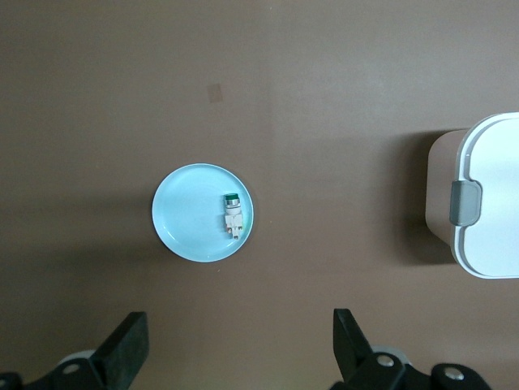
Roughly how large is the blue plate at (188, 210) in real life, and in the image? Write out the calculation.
Real span ≈ 18.5 cm
Edges: (167, 177), (238, 248)
Apparent span = √((238 − 167)² + (248 − 177)²) = 100 px
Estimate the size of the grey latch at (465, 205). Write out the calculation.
Real span ≈ 6.4 cm
Edges: (464, 226), (467, 181)
Apparent span = √((467 − 464)² + (226 − 181)²) = 45 px
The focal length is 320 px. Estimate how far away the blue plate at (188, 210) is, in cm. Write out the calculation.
Depth = focal length × real span / apparent span = 320 × 18.5 / 100 = 59.2 cm
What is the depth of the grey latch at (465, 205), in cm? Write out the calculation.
Depth = focal length × real span / apparent span = 320 × 6.4 / 45 = 45.5 cm
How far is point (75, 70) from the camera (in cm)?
53.9
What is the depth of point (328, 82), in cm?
54.8
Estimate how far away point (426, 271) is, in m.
0.617
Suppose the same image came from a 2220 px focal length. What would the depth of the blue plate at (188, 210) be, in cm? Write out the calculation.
Depth = focal length × real span / apparent span = 2220 × 18.5 / 100 = 410.7 cm
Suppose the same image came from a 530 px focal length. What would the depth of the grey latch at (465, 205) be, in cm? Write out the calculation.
Depth = focal length × real span / apparent span = 530 × 6.4 / 45 = 75.4 cm
